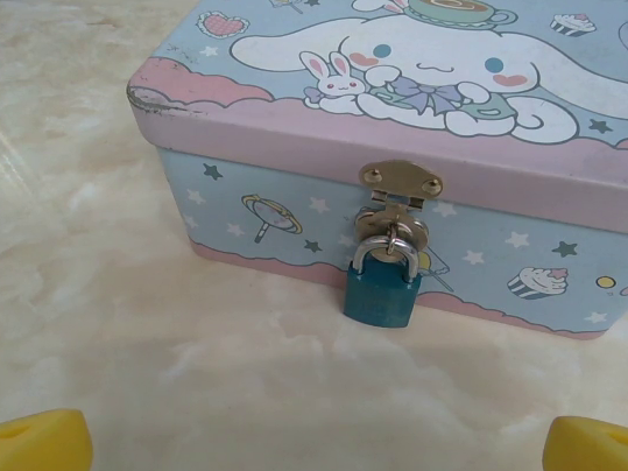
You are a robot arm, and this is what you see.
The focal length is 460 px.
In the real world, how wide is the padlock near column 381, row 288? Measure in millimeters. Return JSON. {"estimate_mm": 25}
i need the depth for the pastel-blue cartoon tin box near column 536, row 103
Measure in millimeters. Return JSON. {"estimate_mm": 129}
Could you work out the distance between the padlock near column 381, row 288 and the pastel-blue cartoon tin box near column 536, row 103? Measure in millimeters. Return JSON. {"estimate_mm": 72}
